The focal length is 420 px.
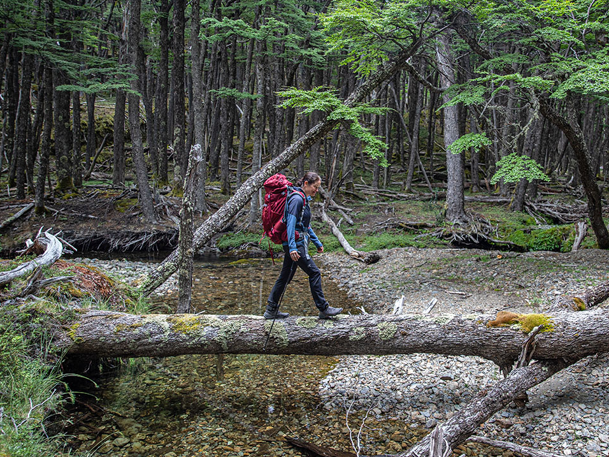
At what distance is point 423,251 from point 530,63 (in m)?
5.86

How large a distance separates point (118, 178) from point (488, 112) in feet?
56.6

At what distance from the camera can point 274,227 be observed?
218 inches

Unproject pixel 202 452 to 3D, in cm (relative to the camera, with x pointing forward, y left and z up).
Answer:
(464, 109, -241)

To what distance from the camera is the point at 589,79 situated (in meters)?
7.27

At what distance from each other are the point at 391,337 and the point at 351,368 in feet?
4.70

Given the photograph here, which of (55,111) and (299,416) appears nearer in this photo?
(299,416)

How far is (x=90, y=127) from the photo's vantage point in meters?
23.5

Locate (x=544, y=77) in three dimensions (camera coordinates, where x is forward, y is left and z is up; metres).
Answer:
(8.44, -4.98, 3.13)

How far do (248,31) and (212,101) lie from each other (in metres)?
11.7

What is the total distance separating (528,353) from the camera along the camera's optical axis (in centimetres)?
481

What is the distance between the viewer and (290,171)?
74.4ft

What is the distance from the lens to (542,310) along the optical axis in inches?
285

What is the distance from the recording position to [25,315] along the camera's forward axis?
541 cm

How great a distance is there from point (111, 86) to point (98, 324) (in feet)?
31.7

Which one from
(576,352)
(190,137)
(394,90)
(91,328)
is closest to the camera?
(576,352)

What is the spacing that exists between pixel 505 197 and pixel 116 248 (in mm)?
16302

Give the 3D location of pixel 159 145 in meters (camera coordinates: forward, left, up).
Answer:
(18.58, 6.22, 3.61)

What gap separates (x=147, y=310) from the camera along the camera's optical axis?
7895 mm

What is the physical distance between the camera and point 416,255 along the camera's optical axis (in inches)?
489

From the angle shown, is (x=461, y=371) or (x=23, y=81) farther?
(x=23, y=81)

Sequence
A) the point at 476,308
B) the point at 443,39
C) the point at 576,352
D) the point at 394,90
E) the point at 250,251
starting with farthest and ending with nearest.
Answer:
the point at 394,90, the point at 250,251, the point at 443,39, the point at 476,308, the point at 576,352

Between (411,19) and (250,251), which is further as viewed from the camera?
(250,251)
